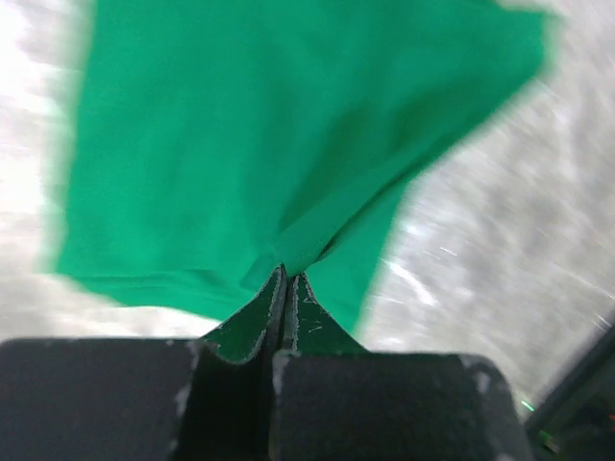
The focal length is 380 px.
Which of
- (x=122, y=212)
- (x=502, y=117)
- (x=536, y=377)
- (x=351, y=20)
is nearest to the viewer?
(x=351, y=20)

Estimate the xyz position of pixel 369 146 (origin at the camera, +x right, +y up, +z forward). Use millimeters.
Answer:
(36, 49, 211)

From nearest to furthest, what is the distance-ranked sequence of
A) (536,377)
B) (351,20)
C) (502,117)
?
(351,20)
(502,117)
(536,377)

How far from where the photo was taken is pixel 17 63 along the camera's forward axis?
0.676ft

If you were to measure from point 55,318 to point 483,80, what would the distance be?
1.049 ft

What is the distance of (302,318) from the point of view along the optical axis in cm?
9.4

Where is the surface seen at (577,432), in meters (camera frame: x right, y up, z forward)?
(0.199, -0.147, 0.273)

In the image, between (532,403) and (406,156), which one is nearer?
(406,156)

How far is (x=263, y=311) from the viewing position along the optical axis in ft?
0.322

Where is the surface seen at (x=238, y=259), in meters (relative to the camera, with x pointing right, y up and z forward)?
(-0.044, -0.018, 0.246)

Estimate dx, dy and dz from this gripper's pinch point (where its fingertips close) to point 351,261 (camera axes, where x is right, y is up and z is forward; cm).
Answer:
(3.3, 0.0, 7.7)

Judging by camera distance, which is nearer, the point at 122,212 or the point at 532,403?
the point at 122,212

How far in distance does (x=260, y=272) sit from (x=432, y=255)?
0.112 m

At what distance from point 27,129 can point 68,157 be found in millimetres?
27

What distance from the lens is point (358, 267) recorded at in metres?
0.234

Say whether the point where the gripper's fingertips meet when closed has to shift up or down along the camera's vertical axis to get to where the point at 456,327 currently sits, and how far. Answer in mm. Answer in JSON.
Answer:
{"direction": "down", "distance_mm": 49}

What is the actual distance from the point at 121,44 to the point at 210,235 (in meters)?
0.117

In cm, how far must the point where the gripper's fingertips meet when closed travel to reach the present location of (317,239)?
5.4

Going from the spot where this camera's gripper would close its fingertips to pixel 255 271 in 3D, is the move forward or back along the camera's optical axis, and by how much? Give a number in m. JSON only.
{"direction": "forward", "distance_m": 0.096}

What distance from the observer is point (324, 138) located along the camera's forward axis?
0.214 metres

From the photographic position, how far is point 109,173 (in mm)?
229

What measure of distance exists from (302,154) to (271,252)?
6.4 cm

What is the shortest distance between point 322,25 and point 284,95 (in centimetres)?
3.9

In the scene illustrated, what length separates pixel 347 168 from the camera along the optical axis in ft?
0.708

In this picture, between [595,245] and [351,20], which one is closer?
[351,20]

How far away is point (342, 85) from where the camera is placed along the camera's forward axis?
201mm

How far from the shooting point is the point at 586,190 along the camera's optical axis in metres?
0.225
